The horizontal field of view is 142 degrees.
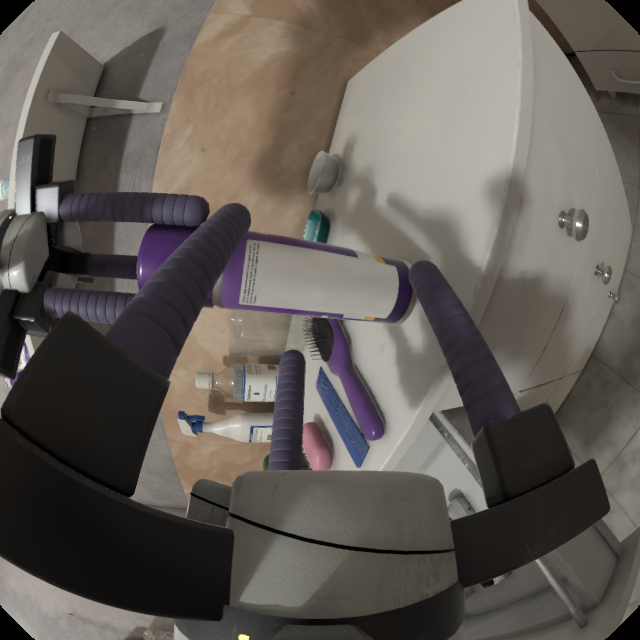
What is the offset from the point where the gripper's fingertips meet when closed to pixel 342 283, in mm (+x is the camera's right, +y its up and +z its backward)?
(13, 1, -1)

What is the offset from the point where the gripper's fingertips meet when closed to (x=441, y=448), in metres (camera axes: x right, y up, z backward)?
(0.224, -0.255, -0.258)

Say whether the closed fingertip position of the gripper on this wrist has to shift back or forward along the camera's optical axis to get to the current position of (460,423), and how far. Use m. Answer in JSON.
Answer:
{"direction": "forward", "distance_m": 0.129}

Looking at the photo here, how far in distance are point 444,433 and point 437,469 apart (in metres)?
0.219

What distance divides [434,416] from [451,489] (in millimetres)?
222

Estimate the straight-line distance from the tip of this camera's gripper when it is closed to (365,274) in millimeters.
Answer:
29

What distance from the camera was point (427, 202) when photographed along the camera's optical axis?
20.1 cm

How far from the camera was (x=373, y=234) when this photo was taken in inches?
11.37

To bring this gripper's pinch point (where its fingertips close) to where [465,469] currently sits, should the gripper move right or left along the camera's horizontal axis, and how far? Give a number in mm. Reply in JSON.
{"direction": "right", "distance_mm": 246}

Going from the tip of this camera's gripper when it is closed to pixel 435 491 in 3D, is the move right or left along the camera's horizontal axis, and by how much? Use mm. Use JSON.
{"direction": "right", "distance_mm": 24}

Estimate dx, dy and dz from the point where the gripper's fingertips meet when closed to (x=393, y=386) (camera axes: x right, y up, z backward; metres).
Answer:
(0.071, -0.082, -0.093)

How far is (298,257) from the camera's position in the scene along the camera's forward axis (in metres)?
0.133

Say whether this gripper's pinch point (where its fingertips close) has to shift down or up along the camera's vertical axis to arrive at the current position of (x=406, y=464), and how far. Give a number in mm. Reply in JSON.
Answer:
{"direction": "down", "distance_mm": 275}

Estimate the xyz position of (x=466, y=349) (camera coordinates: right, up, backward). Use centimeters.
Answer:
(5.0, -1.0, -7.7)

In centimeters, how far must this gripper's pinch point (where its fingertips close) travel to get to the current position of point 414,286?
5.1

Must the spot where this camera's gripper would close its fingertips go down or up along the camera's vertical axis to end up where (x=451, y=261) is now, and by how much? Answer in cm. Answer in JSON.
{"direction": "up", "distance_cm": 2.6}

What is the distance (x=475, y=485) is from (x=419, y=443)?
13.0cm

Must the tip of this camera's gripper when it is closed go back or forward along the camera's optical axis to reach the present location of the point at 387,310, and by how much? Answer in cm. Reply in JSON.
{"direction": "forward", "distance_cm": 1.9}

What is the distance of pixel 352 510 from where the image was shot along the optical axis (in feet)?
0.105

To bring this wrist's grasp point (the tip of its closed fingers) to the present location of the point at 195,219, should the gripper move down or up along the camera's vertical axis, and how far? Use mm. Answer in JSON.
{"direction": "up", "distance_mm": 32}
